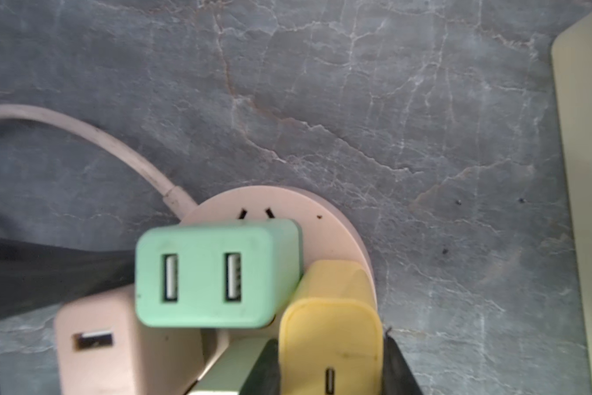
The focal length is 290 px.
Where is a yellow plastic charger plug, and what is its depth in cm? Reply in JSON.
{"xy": [330, 328], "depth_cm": 7.8}
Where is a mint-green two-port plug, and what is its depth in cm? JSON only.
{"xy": [216, 273], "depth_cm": 8.6}
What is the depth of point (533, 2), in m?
0.15
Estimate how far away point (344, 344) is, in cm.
7.8
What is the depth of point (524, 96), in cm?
14.9
